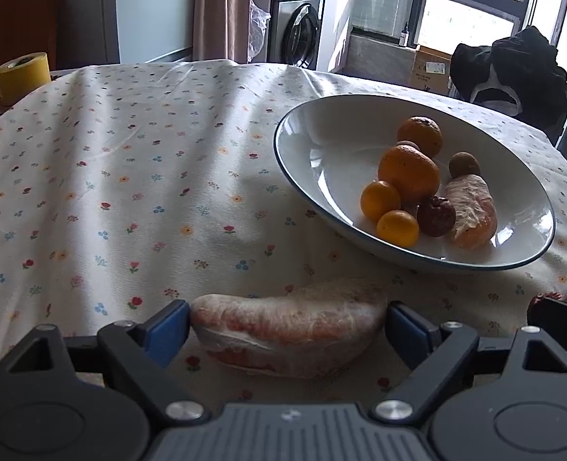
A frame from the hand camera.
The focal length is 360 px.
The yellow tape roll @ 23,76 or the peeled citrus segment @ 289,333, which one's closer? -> Should be the peeled citrus segment.
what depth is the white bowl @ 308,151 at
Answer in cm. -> About 25.0 cm from the camera.
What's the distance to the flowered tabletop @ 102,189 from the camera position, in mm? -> Close to 223 mm.
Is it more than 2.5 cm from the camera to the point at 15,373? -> Yes.
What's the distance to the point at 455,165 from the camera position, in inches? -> The camera is 10.1 in from the point at 455,165.
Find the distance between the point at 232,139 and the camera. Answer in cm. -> Its depth is about 28.2 cm.
